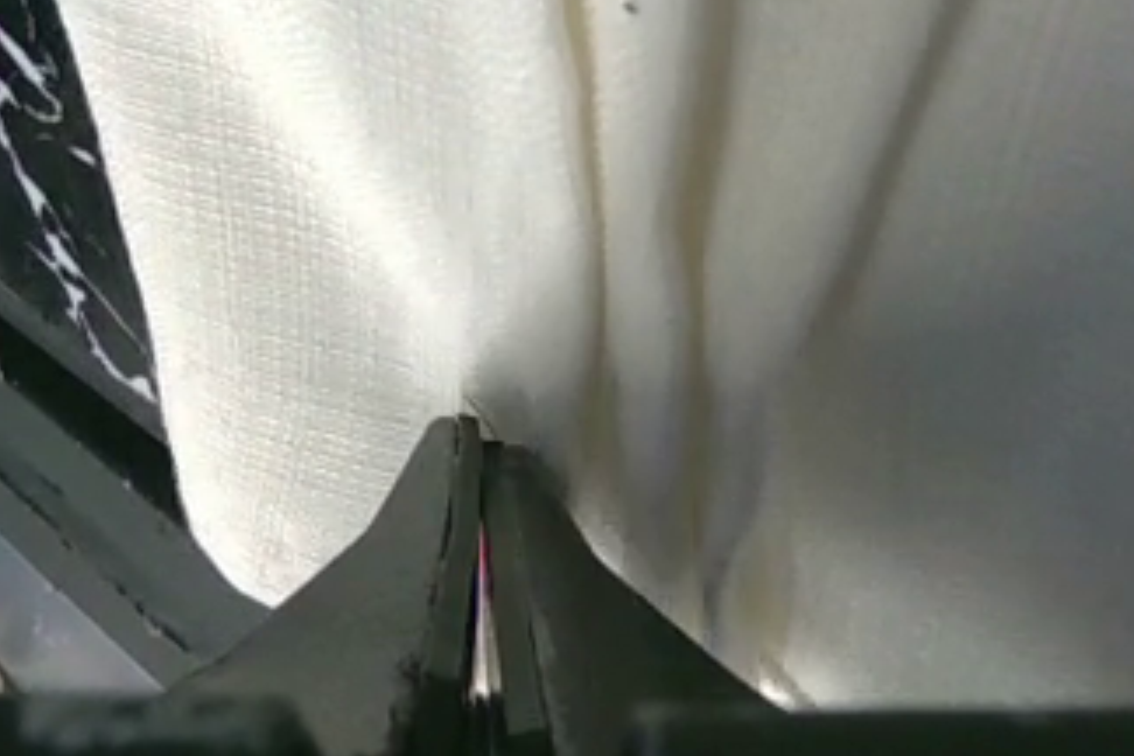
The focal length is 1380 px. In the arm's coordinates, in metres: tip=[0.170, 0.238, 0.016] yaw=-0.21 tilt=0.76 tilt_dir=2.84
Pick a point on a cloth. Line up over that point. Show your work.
Cloth: at (911, 29)
Spot straight below the gripper: (487, 457)
Gap right in the picture ~ 0.033 m
Gap up in the picture ~ 0.070 m
Picture right, in the arm's axes = (cos(yaw), sin(yaw)) = (cos(-0.21), sin(-0.21)) = (0.978, -0.208)
Picture up, in the arm's axes = (-sin(yaw), cos(yaw)) = (0.208, 0.978)
Move = gap right * picture right + gap up * picture up = 0.033 * (0.978, -0.208) + 0.070 * (0.208, 0.978) = (0.047, 0.062) m
Target = tip + move = (0.170, 0.238) + (0.047, 0.062) = (0.217, 0.300) m
Length of the move = sqrt(0.047**2 + 0.062**2) = 0.078 m
Lined up to begin with (within 0.02 m)? 0.078 >= 0.02, so no
